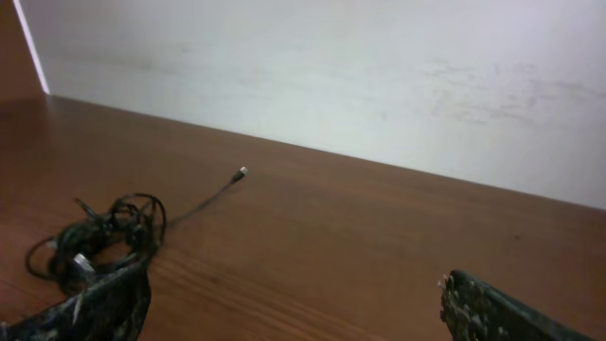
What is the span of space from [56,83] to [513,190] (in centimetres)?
117.7

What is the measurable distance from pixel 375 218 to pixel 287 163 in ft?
0.70

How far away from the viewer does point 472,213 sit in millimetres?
475

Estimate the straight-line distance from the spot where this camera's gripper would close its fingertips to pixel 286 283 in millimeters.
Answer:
249

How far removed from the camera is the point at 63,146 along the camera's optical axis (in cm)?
59.2

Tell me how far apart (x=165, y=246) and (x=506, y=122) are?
566mm

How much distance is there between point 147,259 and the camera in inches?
13.37

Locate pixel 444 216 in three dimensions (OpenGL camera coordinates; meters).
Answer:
(0.219, -0.071, -0.464)

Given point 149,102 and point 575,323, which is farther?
point 149,102

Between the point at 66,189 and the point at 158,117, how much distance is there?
0.36 meters

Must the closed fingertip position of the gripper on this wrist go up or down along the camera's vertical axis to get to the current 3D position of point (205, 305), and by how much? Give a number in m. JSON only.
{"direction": "down", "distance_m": 0.096}

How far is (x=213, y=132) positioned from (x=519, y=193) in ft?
2.06

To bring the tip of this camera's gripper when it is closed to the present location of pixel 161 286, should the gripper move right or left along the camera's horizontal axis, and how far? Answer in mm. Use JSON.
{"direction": "left", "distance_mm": 141}

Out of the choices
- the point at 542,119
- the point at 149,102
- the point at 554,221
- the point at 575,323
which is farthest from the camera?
the point at 149,102

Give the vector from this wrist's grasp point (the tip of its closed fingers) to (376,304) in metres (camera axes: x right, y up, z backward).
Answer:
(0.077, -0.102, -0.215)

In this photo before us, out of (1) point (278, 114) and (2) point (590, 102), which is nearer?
(2) point (590, 102)

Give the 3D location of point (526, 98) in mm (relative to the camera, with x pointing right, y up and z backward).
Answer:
(372, 116, -500)

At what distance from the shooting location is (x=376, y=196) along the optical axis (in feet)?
1.65

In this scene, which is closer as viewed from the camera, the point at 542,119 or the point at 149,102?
the point at 542,119

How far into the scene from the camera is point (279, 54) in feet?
2.02

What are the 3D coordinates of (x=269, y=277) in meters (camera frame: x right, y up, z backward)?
(-0.034, -0.117, -0.334)

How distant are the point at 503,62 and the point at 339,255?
41.2 centimetres

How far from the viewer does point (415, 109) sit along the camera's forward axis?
568 millimetres

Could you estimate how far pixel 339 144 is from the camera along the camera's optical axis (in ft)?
2.13

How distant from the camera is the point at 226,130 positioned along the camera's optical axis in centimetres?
73.2

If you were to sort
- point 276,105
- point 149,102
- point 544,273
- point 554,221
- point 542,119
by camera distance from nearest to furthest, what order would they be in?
point 544,273
point 554,221
point 542,119
point 276,105
point 149,102

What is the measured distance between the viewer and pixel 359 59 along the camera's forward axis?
1.864 feet
